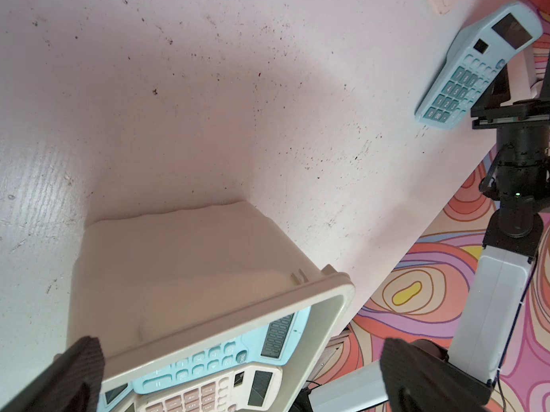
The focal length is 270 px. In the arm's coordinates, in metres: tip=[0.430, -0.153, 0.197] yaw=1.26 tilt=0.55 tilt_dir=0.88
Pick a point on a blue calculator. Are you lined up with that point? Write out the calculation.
Blue calculator: at (486, 44)
Going straight down, the gripper lands at: (146, 144)
Gap right in the picture ≈ 0.407 m
Gap up in the picture ≈ 0.039 m
Picture right, in the arm's axes = (cos(yaw), sin(yaw)) = (cos(1.26), sin(1.26)) = (0.306, 0.952)
Picture up, in the arm's axes = (-sin(yaw), cos(yaw)) = (-0.952, 0.306)
Move = gap right * picture right + gap up * picture up = 0.407 * (0.306, 0.952) + 0.039 * (-0.952, 0.306) = (0.087, 0.399) m
New position = tip + move = (0.430, -0.153) + (0.087, 0.399) = (0.517, 0.246) m
Distance to move = sqrt(0.087^2 + 0.399^2) = 0.408 m
Lined up (within 0.02 m)? 0.408 >= 0.02, so no
